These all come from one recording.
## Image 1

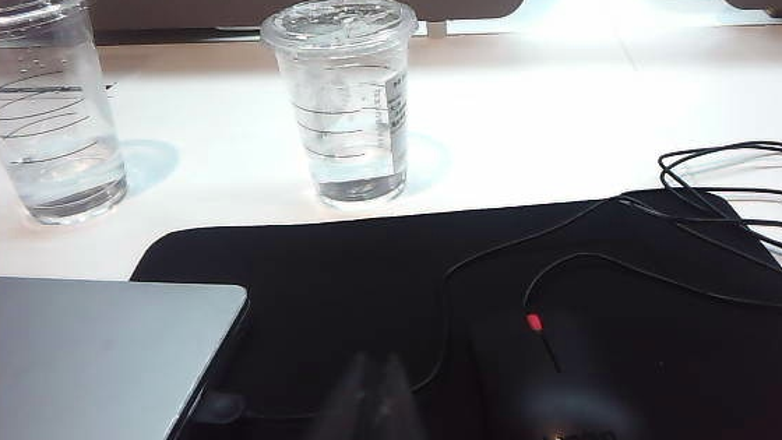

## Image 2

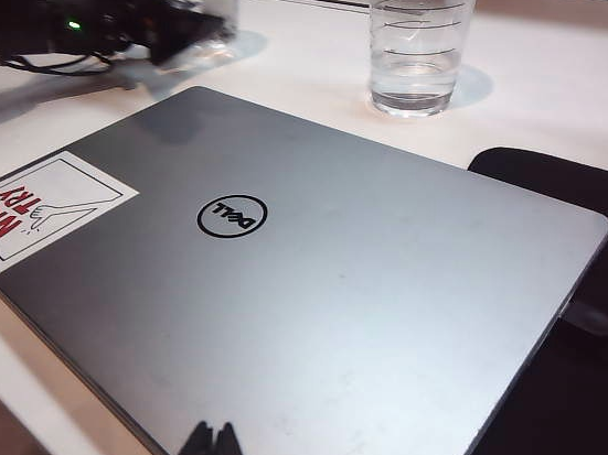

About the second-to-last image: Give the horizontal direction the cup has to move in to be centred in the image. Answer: Right.
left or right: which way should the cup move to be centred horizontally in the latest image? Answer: Left.
